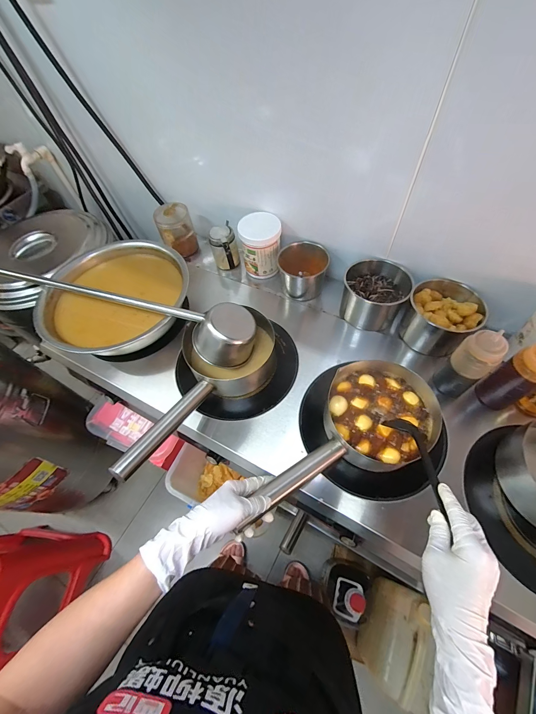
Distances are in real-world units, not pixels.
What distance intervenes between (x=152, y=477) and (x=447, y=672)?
1296 mm

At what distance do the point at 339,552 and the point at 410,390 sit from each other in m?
0.941

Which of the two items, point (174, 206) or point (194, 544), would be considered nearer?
point (194, 544)

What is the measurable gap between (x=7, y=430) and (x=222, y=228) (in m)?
0.798

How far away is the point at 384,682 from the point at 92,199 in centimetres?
180.5

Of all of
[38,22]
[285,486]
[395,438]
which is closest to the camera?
[285,486]

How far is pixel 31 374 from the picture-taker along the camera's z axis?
2.997ft

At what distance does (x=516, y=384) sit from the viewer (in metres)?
0.558

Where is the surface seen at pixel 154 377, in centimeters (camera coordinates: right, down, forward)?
(-40.2, 7.3, 103.4)

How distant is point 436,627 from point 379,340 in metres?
0.640

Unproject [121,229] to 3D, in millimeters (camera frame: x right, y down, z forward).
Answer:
(-602, -524, 1202)

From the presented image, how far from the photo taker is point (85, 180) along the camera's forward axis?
3.364ft

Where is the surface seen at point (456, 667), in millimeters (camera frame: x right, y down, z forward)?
(173, 287, 270)

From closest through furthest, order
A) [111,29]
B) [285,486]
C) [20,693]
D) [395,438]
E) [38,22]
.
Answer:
1. [20,693]
2. [285,486]
3. [395,438]
4. [38,22]
5. [111,29]

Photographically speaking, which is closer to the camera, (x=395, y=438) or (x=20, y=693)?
(x=20, y=693)

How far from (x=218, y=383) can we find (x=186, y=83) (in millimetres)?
1034

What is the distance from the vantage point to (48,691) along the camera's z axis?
0.274 meters

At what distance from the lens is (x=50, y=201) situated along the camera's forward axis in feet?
3.723

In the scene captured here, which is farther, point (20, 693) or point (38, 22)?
point (38, 22)

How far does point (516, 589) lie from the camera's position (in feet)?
1.885

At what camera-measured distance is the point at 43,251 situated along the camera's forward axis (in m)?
0.901

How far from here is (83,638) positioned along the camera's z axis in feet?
0.978

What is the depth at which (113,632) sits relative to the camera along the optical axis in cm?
31.6
